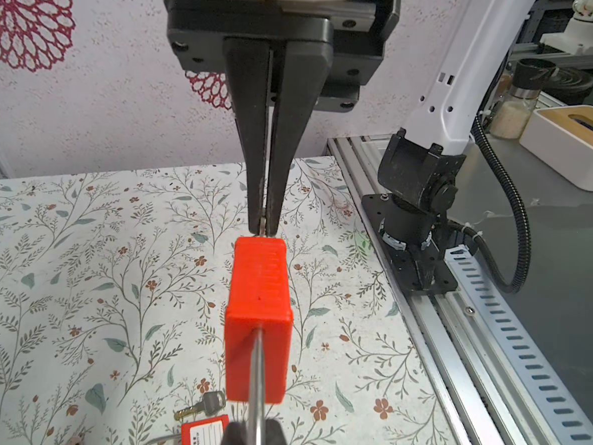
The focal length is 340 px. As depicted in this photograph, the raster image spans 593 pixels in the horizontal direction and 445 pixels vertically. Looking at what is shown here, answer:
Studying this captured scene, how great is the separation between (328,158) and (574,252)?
40.5cm

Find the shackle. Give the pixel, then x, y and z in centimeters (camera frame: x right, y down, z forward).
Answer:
(257,381), at (-1.1, 3.9, 8.5)

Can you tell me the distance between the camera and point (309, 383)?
0.353 meters

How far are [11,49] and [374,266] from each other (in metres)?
0.715

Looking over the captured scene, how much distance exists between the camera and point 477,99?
39.1 centimetres

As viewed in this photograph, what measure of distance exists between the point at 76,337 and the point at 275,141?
14.84 inches

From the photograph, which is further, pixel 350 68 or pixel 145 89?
pixel 145 89

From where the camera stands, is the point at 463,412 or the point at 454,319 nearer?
the point at 463,412

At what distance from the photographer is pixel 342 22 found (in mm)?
159

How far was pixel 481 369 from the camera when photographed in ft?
1.244

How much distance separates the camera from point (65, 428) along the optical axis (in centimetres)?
29.8

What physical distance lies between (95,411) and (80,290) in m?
0.175

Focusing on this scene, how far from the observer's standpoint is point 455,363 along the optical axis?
383 mm

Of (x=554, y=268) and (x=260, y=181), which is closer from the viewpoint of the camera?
(x=260, y=181)

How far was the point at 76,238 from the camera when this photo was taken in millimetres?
503

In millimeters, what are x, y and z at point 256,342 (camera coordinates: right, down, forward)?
(-12, 32, 93)

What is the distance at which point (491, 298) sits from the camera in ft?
1.487

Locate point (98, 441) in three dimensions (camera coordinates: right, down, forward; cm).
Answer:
(-19.3, 20.0, 29.2)
